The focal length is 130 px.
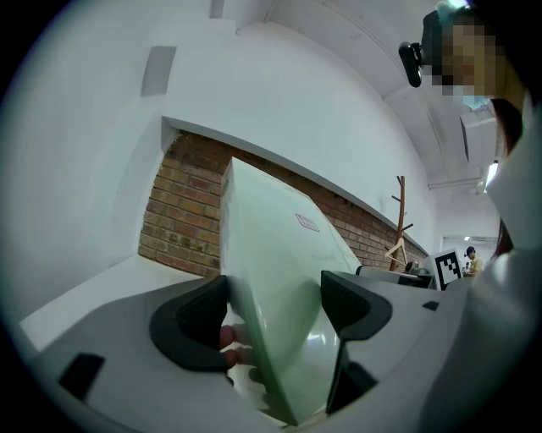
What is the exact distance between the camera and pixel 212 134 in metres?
0.497

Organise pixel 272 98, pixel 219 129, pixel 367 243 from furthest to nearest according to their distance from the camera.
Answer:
pixel 367 243
pixel 272 98
pixel 219 129

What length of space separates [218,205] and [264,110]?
20.22 inches

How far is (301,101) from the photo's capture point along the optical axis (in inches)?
22.71

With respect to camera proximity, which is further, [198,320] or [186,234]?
[186,234]

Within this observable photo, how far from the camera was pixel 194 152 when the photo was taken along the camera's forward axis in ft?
1.830

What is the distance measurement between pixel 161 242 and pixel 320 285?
2.317 feet

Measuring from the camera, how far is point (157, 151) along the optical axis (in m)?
0.451

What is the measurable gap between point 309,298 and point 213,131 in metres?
0.627

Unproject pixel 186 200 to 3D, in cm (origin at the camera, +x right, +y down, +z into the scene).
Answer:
(-40.8, -6.1, 54.7)

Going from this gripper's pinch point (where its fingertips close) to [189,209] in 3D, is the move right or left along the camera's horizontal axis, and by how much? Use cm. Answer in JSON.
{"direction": "left", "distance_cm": 40.2}

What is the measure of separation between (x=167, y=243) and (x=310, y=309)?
688 mm

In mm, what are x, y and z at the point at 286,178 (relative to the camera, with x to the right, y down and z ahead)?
(84, -194, 715)

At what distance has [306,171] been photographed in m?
0.617

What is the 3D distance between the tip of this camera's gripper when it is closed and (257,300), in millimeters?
45

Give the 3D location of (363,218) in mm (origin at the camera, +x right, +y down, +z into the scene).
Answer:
(768, 49, 940)

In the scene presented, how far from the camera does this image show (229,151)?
0.616 metres

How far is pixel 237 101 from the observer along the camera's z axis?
0.470 meters

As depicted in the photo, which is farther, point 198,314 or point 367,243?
point 367,243

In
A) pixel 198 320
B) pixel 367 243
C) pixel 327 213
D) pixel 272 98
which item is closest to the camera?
pixel 198 320

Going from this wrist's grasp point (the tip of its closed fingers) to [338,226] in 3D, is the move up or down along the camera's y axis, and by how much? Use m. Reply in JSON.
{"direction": "down", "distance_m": 0.041}

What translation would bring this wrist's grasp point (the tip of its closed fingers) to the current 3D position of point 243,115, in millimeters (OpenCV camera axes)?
(-134, -486, 371)

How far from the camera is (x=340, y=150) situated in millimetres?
656

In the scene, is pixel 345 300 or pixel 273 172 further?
pixel 273 172

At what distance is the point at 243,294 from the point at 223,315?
3.4 cm

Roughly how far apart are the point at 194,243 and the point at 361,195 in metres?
0.983

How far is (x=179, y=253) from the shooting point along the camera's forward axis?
1.726ft
